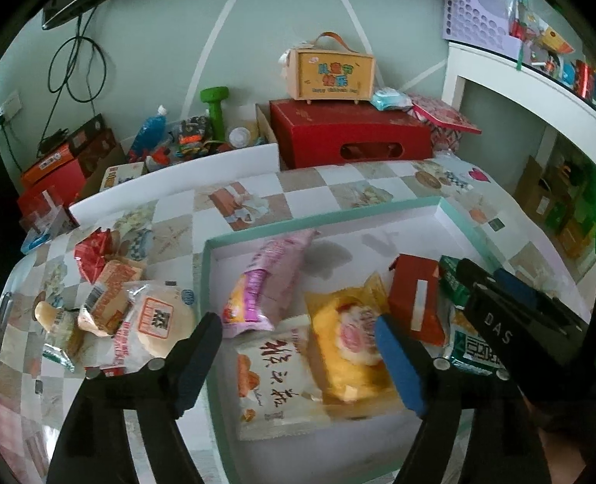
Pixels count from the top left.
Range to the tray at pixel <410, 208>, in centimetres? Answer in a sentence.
The tray at pixel <410, 208> appears at a camera distance of 26.7 cm.
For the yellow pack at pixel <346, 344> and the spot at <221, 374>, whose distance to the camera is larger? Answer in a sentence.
In terms of distance to the camera, between the yellow pack at pixel <346, 344> and the spot at <221, 374> the larger belongs to the spot at <221, 374>.
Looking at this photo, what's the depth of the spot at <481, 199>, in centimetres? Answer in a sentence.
In this image, the depth of the spot at <481, 199> is roughly 29.1 cm.
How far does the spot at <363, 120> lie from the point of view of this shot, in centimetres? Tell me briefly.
The spot at <363, 120> is at a depth of 43.2 cm.
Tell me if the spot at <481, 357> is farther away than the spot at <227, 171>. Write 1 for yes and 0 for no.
0
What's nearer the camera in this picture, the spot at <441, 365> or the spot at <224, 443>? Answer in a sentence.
Of the two, the spot at <441, 365> and the spot at <224, 443>, the one nearest the camera is the spot at <441, 365>.
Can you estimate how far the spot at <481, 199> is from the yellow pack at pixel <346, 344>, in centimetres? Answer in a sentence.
The distance of the yellow pack at pixel <346, 344> from the spot at <481, 199> is about 33.2 cm.
